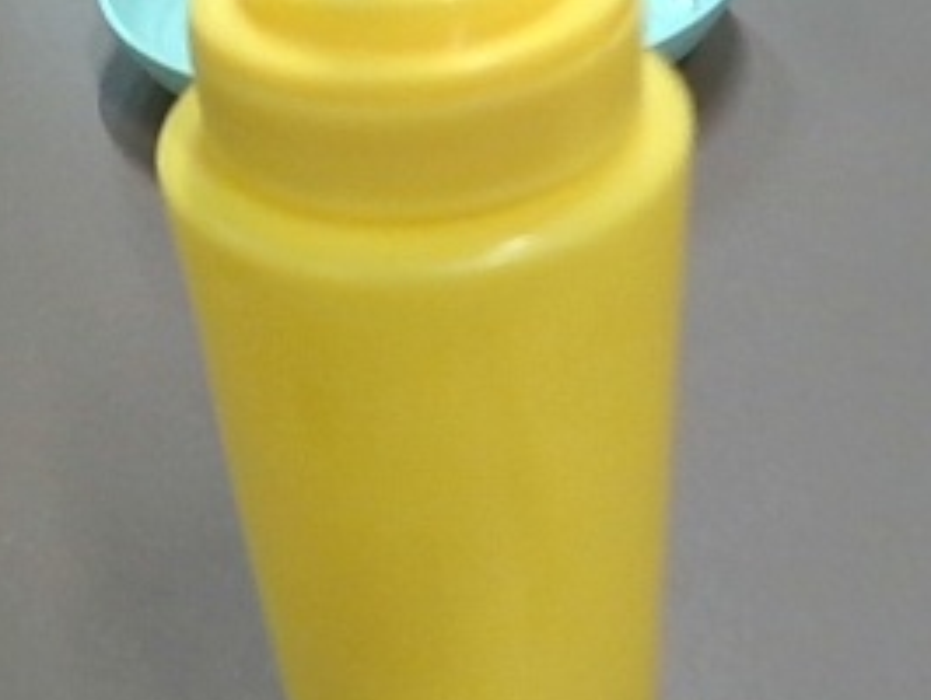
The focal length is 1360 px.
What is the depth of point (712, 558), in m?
0.257
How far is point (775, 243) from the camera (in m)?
0.334
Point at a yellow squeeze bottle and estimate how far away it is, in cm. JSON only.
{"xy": [425, 145], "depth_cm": 10.1}
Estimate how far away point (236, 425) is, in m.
0.128
